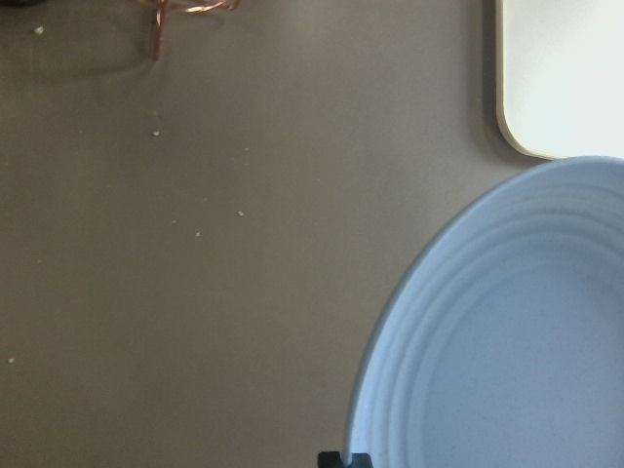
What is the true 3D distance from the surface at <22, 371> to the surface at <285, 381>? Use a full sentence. The Euclidean distance from the surface at <22, 371> to the surface at <285, 381> measures 14.3 centimetres.
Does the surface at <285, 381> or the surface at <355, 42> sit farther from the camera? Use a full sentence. Comparing how far the surface at <285, 381> and the surface at <355, 42> are from the camera, the farther is the surface at <355, 42>.
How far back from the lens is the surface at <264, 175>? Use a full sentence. The surface at <264, 175> has a depth from the camera of 29.4 centimetres.
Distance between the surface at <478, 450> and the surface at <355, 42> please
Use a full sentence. Going straight from the surface at <478, 450> to the surface at <355, 42> covers 27.4 centimetres.
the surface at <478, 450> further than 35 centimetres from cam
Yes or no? no
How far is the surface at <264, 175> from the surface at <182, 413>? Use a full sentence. The direct distance between the surface at <264, 175> and the surface at <182, 413> works out to 15.1 centimetres.
